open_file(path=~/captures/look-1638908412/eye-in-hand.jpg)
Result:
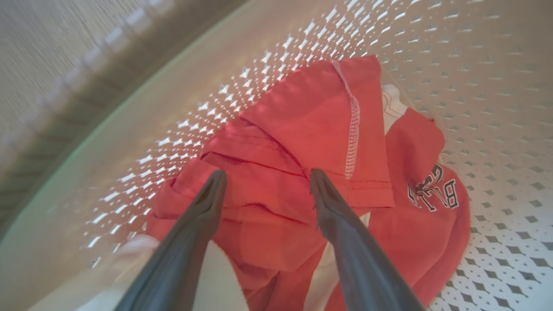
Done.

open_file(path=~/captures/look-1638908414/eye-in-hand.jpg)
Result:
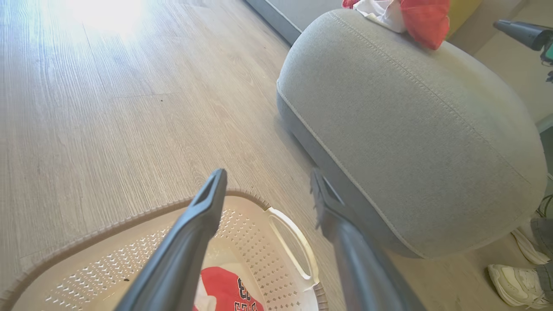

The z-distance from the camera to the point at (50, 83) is 461 mm.
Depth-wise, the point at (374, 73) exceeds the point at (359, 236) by 324 mm.
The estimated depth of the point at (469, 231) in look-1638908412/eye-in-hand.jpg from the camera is 173 mm.
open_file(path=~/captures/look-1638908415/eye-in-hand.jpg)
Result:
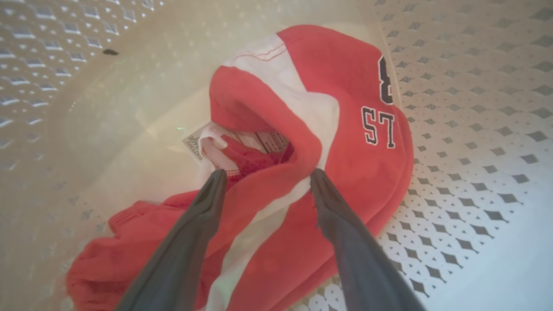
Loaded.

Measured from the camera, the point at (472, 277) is 116 mm away.
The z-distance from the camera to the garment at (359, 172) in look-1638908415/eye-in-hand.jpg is 138 mm.
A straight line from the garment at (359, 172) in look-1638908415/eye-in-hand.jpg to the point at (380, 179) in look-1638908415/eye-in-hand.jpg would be 16 mm long.
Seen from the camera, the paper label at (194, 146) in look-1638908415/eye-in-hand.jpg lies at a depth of 157 mm.
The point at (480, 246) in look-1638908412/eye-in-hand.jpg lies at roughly 164 mm from the camera.
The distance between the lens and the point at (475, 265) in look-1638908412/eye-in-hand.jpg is 161 mm.
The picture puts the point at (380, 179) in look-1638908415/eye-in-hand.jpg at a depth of 141 mm.
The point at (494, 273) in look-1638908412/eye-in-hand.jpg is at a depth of 149 mm.
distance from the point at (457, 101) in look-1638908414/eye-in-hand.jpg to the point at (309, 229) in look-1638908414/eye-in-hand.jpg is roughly 378 mm
